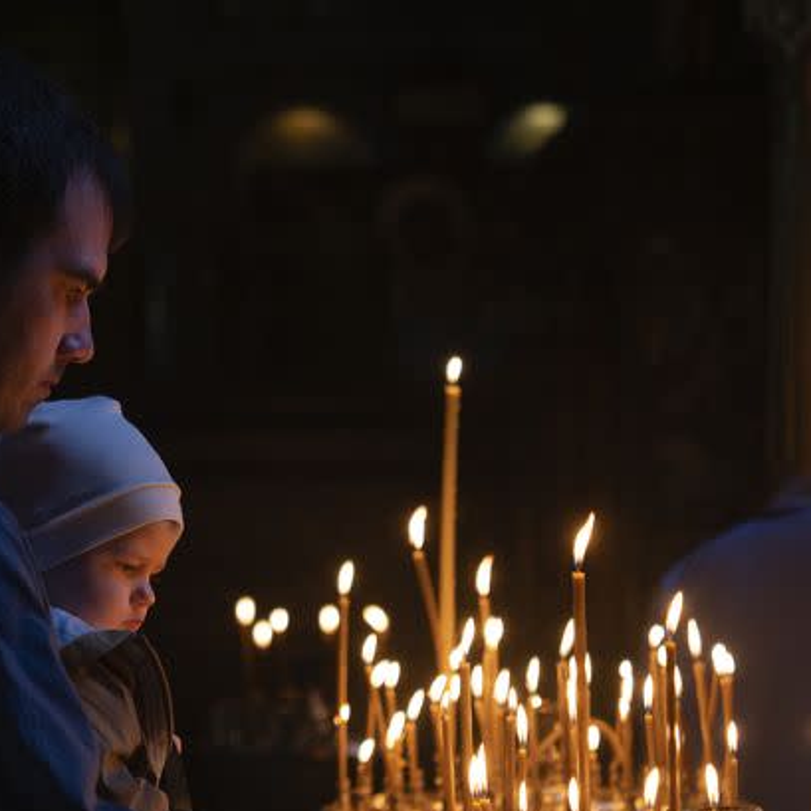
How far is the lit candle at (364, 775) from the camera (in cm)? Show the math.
Edges: (367, 737), (362, 804)
Real size ≈ 9.5 cm
Apparent size = √((367 − 362)² + (804 − 737)²) = 67 px
Focal length ≈ 4540 px
Depth = focal length × real size ÷ apparent size = 4540 × 9.5 ÷ 67 = 643.7 cm
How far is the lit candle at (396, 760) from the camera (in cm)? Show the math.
Edges: (396, 710), (393, 810)
Real size ≈ 13.9 cm
Apparent size = √((396 − 393)² + (810 − 710)²) = 100 px
Depth = focal length × real size ÷ apparent size = 4540 × 13.9 ÷ 100 = 631.1 cm
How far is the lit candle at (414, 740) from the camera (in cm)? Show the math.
Edges: (415, 690), (414, 792)
Real size ≈ 14.9 cm
Apparent size = √((415 − 414)² + (792 − 690)²) = 102 px
Depth = focal length × real size ÷ apparent size = 4540 × 14.9 ÷ 102 = 663.2 cm
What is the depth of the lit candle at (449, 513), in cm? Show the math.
Edges: (453, 355), (444, 671)
Real size ≈ 32.4 cm
Apparent size = √((453 − 444)² + (671 − 355)²) = 316 px
Depth = focal length × real size ÷ apparent size = 4540 × 32.4 ÷ 316 = 465.5 cm
